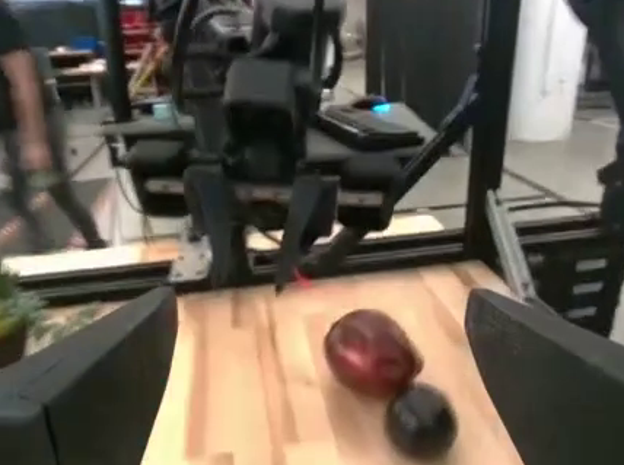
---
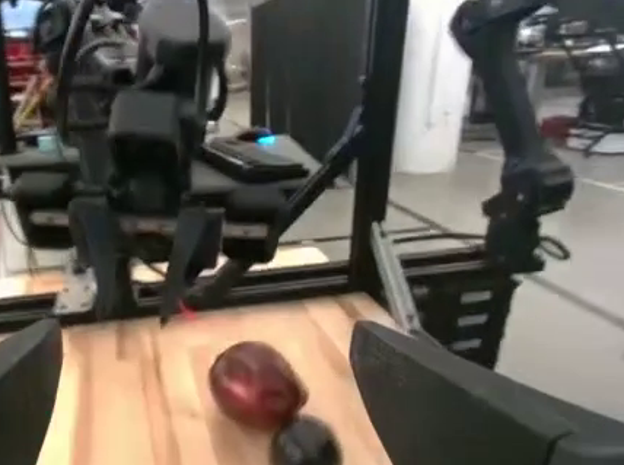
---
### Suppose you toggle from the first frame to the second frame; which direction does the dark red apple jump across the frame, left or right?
left

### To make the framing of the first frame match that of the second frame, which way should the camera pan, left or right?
right

